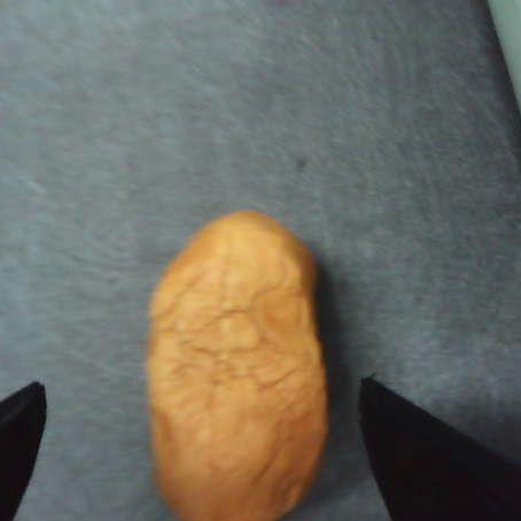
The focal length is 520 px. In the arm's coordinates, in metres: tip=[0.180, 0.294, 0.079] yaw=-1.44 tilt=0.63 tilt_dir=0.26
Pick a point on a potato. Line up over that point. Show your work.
Potato: at (239, 368)
Spot straight below the gripper: (210, 398)
Gap right in the image ~ 0.007 m
Gap up in the image ~ 0.008 m
Image right, in the arm's axes = (cos(yaw), sin(yaw)) = (cos(-1.44), sin(-1.44)) = (0.130, -0.991)
Image up, in the arm's axes = (-sin(yaw), cos(yaw)) = (0.991, 0.130)
Move = gap right * image right + gap up * image up = 0.007 * (0.130, -0.991) + 0.008 * (0.991, 0.130) = (0.009, -0.006) m
Target = tip + move = (0.180, 0.294) + (0.009, -0.006) = (0.189, 0.288) m
Distance to move = sqrt(0.009**2 + (-0.006)**2) = 0.011 m
Lined up before the move (within 0.02 m)? 0.011 < 0.02, so yes
